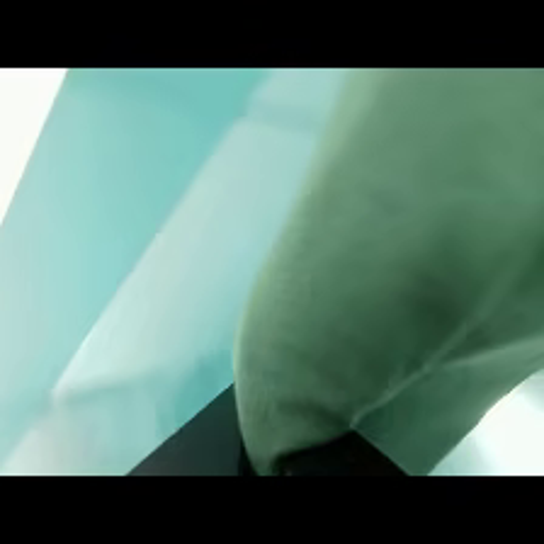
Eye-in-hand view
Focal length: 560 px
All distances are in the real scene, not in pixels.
(1) So how far is point column 331, row 443 from point column 212, row 440? Tell me briefly.
Solution: Roughly 2.5 cm in a straight line.
(2) Please tell me the depth of point column 329, row 438 as seen from the camera. Tell me briefly.
Solution: Maybe 12.1 cm.
(3) What's the range from the camera to point column 341, row 452? Tell me briefly.
Solution: Estimated at 11.4 cm.
(4) Roughly how far is point column 341, row 452 from point column 331, row 433 in the actual scene? Tell me briefly.
Solution: About 0.9 cm.
(5) How far are point column 178, row 443 and point column 329, row 438 from each other? Tell me briefly.
Solution: It comes to 3.3 cm.
